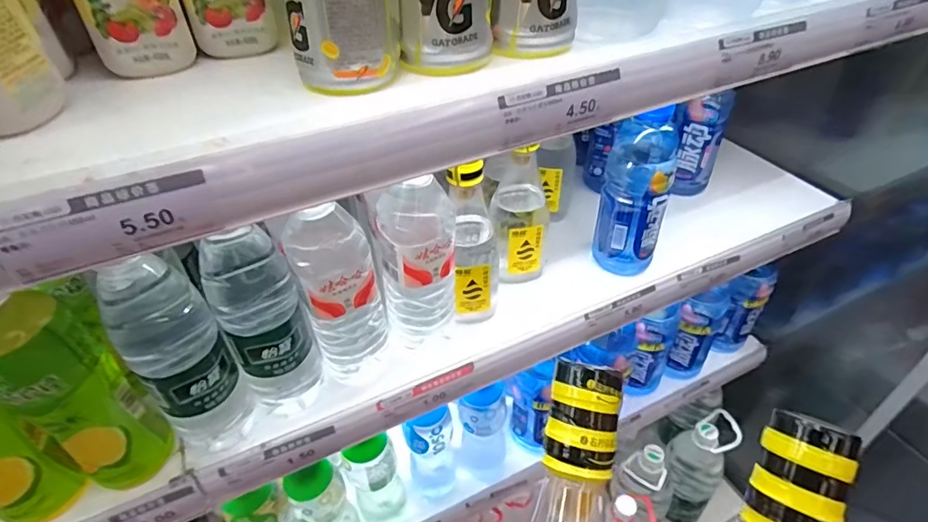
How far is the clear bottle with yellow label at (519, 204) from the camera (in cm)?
56.2
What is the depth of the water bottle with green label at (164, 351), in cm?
39.7
